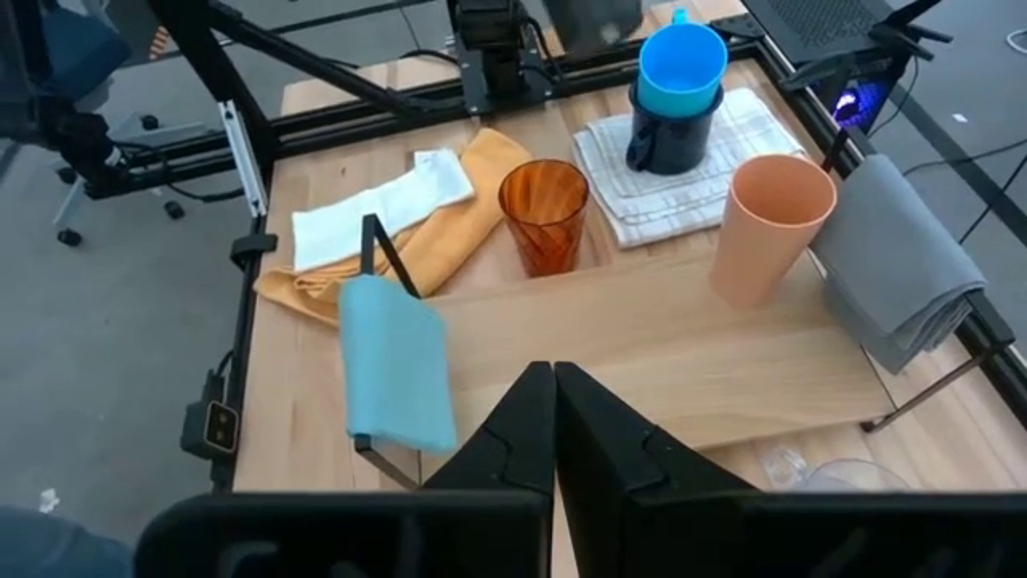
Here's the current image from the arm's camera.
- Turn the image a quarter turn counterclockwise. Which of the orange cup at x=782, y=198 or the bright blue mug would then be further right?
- The orange cup.
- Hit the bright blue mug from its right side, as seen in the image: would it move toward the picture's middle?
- Yes.
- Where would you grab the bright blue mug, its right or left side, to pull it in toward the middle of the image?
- Left.
